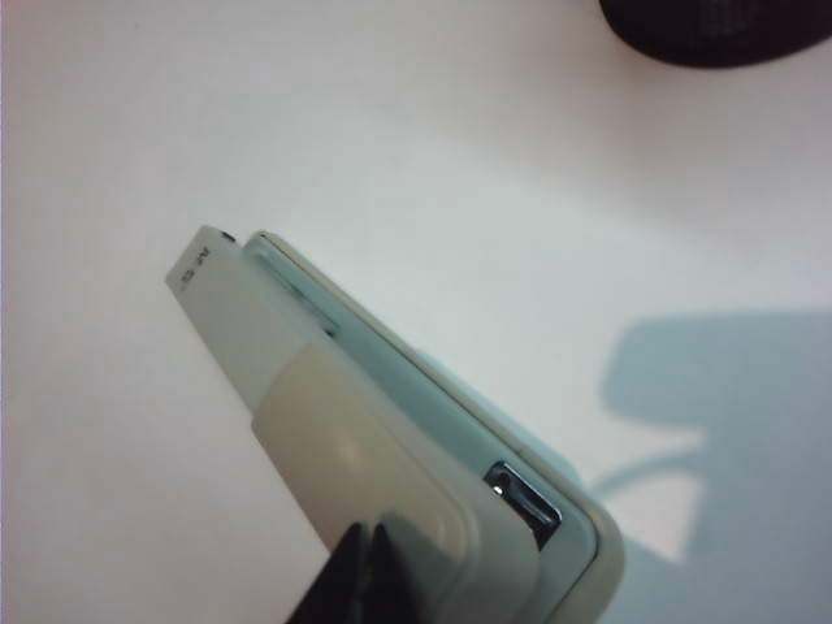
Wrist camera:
The separation between the fingertips and the stapler measures 3 centimeters.
